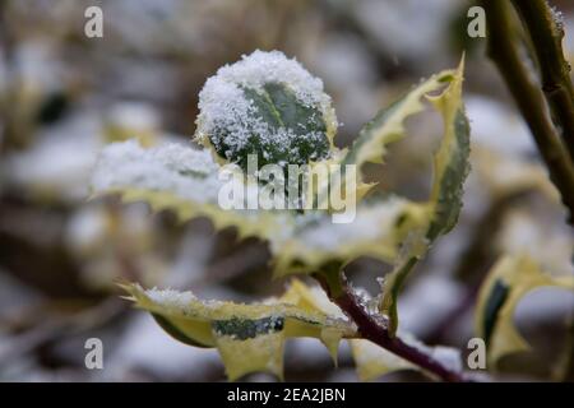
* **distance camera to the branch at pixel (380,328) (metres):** 0.23
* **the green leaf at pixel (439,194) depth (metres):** 0.21
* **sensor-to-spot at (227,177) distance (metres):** 0.21
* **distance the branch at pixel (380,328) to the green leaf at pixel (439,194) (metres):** 0.03
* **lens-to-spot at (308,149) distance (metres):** 0.22
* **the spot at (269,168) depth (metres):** 0.21
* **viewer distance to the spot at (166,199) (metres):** 0.20
